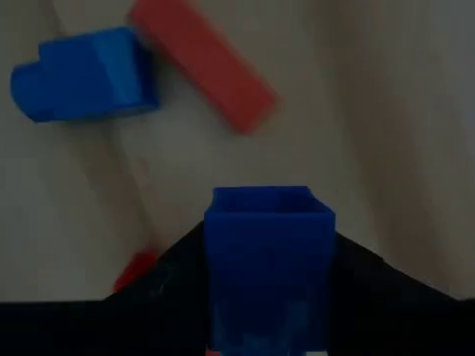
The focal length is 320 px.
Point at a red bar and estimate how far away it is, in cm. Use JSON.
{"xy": [200, 61], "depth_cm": 14.6}
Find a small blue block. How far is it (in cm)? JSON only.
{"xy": [272, 248], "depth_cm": 7.8}
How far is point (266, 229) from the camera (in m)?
0.077
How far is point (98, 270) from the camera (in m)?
0.176
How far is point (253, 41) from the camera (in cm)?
15.6
